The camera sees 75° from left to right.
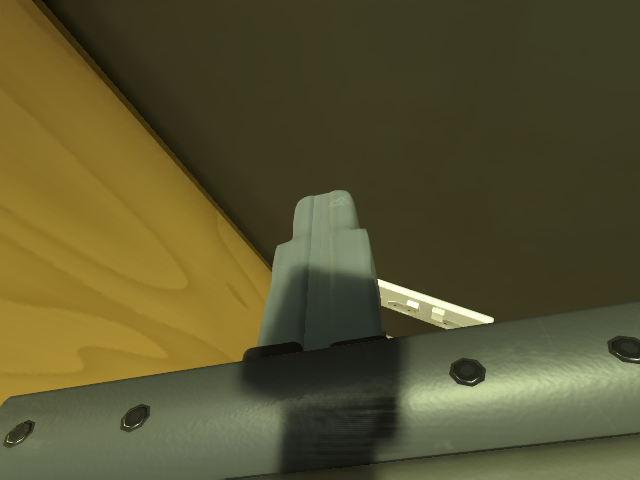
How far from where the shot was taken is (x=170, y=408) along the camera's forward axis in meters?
0.064

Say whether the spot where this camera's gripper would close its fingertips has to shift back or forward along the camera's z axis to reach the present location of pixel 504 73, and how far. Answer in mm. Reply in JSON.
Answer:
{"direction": "forward", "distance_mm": 29}

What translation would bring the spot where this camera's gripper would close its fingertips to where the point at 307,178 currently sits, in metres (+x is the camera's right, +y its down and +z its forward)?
(-0.014, -0.044, 0.197)

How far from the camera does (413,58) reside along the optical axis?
0.195 metres

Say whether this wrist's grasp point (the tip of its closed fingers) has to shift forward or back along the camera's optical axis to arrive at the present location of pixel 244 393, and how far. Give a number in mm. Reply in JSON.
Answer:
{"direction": "back", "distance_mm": 89}

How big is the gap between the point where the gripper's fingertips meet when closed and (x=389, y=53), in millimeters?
98

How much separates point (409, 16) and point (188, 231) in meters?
0.344

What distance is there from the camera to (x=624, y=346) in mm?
54

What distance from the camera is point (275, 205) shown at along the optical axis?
0.436 meters

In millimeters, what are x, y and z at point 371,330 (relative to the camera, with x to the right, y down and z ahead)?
(11, 19, 85)

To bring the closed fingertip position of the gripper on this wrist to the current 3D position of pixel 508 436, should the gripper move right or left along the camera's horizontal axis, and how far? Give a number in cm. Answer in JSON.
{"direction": "right", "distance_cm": 1.9}

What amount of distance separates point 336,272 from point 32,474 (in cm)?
6.9

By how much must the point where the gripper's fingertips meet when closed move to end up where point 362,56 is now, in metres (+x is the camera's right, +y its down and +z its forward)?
(0.018, -0.083, 0.054)

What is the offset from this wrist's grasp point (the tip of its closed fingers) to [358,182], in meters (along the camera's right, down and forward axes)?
(0.027, -0.036, 0.167)

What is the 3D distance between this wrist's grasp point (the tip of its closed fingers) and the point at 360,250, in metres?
0.044

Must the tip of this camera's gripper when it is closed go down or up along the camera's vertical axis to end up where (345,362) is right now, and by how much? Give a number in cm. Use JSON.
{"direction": "down", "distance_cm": 2.7}

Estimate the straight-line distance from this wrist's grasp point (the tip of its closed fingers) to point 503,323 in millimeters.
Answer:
95

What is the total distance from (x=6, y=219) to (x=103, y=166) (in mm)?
81

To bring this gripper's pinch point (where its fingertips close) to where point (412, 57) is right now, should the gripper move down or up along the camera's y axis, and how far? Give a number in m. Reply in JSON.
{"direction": "up", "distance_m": 0.077}

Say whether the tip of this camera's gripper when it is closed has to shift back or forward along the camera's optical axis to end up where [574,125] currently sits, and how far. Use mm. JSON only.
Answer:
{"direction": "forward", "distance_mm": 37}
